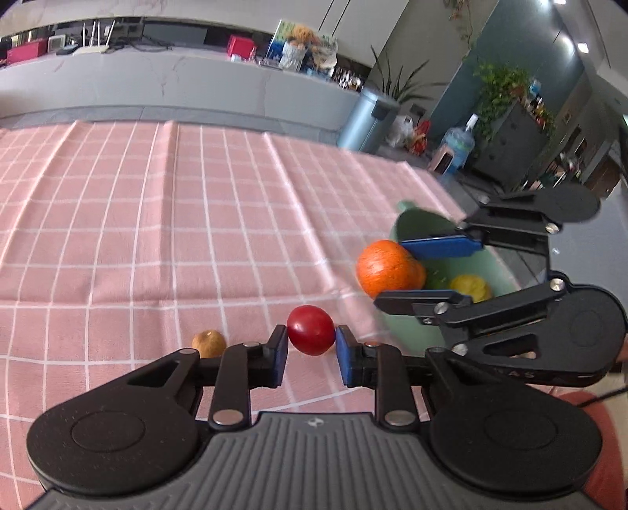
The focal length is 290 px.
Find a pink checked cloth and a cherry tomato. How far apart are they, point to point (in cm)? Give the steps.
Pink checked cloth: at (140, 238), depth ≈ 24.4 cm
Cherry tomato: at (310, 326), depth ≈ 13.9 cm
Difference across the image ≈ 17.4 cm
Depth difference = 24.4 - 13.9 = 10.5 cm
Total distance = sqrt(difference across the image^2 + depth difference^2) = sqrt(17.4^2 + 10.5^2) = 20.3 cm
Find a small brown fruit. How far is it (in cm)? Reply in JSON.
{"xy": [208, 342], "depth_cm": 19.0}
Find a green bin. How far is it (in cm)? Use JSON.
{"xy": [415, 222], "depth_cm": 32.4}
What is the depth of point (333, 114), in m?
1.678
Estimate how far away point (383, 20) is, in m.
1.410
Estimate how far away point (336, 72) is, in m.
1.596
